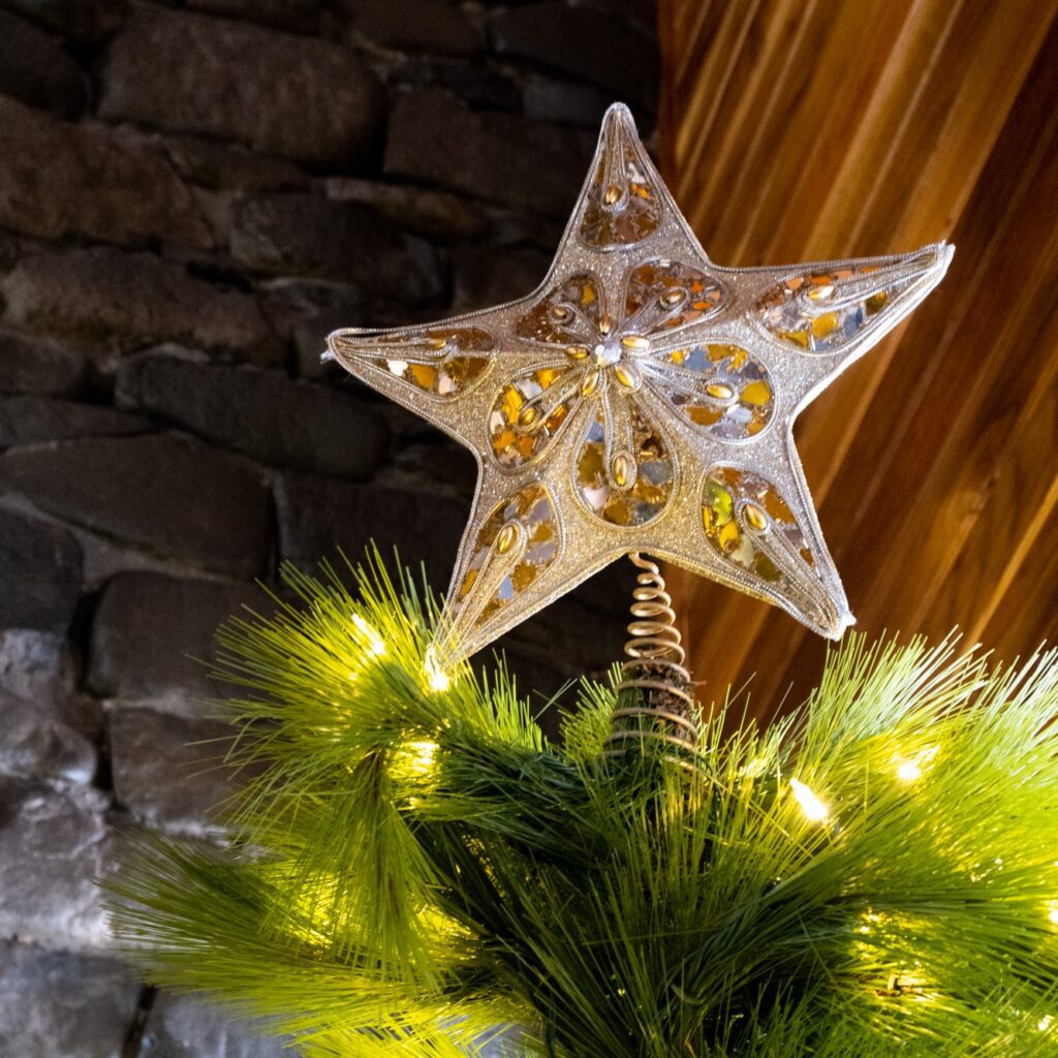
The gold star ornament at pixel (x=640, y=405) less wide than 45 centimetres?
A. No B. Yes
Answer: B.
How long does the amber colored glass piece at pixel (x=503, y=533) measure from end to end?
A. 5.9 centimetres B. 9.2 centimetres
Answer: A.
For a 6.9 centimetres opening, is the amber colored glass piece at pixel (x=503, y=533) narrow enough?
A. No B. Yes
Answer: B.
